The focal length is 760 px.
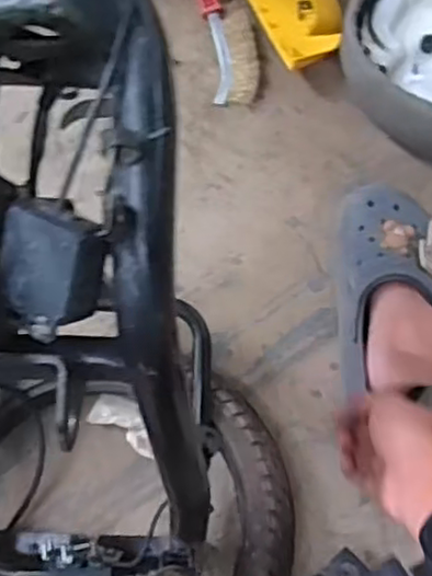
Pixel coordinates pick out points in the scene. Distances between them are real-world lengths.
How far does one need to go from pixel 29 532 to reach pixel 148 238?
48.8cm

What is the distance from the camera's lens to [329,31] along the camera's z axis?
88.2 cm

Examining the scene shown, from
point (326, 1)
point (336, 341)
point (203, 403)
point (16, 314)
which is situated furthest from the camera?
point (326, 1)

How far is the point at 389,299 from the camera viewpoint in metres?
0.738

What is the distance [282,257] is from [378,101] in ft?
0.654

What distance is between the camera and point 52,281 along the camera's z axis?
0.368 meters

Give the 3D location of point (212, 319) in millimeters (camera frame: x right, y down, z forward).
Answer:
(-4, 35, 823)

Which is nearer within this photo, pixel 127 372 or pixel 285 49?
pixel 127 372

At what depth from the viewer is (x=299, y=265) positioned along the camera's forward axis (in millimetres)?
848

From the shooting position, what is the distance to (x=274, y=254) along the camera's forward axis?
85.6cm

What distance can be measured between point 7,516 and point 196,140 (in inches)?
18.60

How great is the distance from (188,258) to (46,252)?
1.597 ft

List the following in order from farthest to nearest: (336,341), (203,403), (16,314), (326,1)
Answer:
1. (326,1)
2. (336,341)
3. (203,403)
4. (16,314)

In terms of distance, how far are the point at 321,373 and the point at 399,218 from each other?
184 mm

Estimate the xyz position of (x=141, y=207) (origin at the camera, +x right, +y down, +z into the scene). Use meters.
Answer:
(-0.035, -0.039, 0.372)

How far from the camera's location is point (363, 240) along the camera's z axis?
787 mm

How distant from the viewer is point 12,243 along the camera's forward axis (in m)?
0.377

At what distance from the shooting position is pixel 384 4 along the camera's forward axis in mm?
887

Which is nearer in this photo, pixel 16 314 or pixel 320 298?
pixel 16 314

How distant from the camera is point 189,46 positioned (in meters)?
0.970

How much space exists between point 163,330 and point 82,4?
6.06 inches

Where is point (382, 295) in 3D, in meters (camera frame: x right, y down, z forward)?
(0.165, 0.007, 0.743)

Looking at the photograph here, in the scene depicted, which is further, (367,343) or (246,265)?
(246,265)
